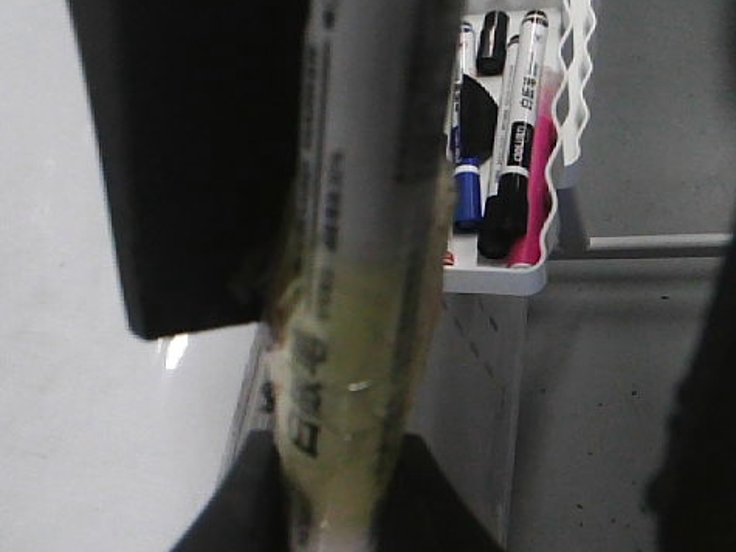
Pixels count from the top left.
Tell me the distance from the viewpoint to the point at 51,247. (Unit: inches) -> From the lens, the point at 51,247 is about 8.1 inches away.
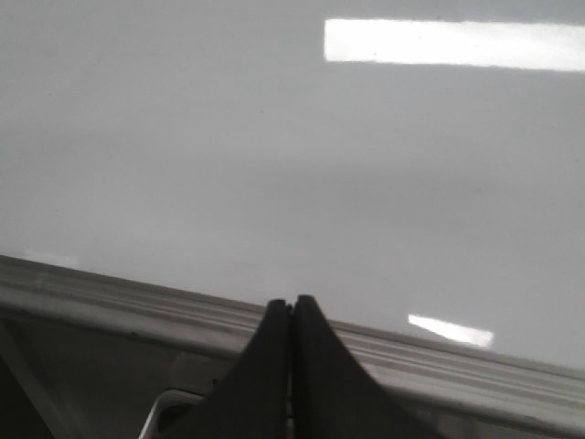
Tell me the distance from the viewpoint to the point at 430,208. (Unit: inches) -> From the lens, the point at 430,208 is about 6.6 inches away.
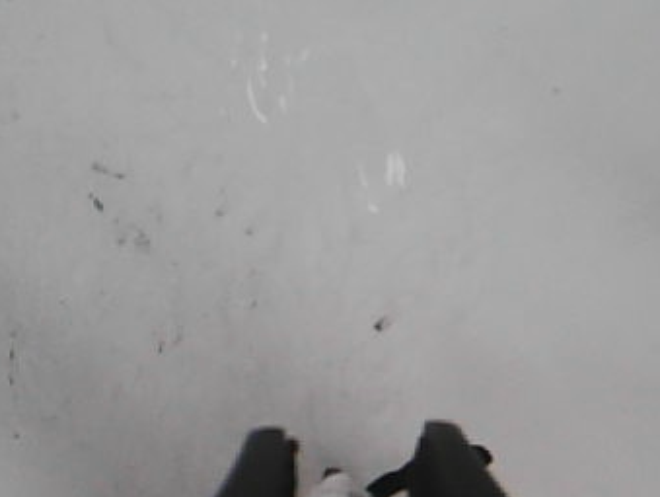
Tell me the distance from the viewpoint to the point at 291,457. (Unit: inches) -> From the lens, the point at 291,457 is about 4.1 inches away.
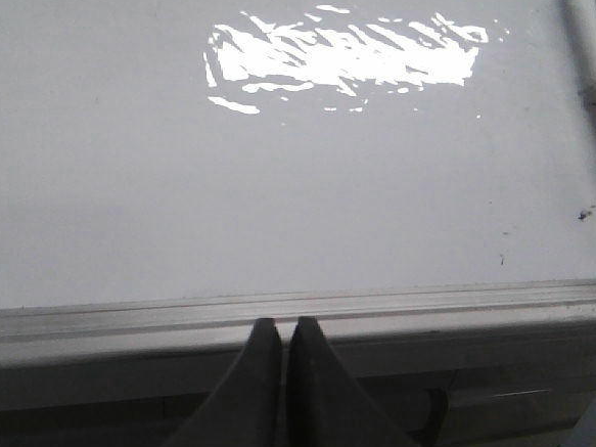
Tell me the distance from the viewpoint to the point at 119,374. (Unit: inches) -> From the lens, the point at 119,374 is about 7.3 inches away.
